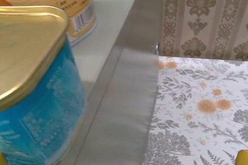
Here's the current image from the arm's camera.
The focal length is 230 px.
Relative to the gripper, where exactly is the oblong tin at x=1, y=94: left/right, above/below, ahead/behind?
3.6 cm to the left, 3.9 cm up, 1.1 cm back
